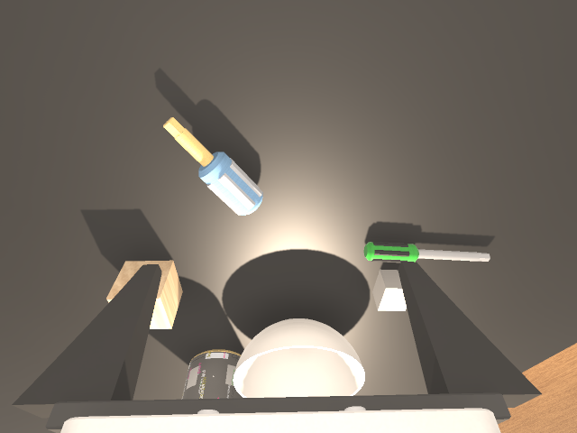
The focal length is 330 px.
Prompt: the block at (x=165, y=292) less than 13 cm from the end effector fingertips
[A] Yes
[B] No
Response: [B] No

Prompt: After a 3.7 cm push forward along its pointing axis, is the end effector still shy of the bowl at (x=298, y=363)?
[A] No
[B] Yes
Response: [B] Yes

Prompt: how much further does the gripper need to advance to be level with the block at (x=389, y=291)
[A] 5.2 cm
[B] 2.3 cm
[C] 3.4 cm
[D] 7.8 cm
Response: [D] 7.8 cm

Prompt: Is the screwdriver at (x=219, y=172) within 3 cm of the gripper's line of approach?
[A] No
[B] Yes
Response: [A] No

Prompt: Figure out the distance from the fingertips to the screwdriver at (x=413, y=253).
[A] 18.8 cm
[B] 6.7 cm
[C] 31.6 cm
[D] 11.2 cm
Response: [A] 18.8 cm

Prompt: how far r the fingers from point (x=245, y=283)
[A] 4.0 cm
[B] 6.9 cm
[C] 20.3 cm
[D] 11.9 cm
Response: [C] 20.3 cm

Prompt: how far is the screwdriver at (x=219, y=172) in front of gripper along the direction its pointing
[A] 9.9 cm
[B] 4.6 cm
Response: [A] 9.9 cm

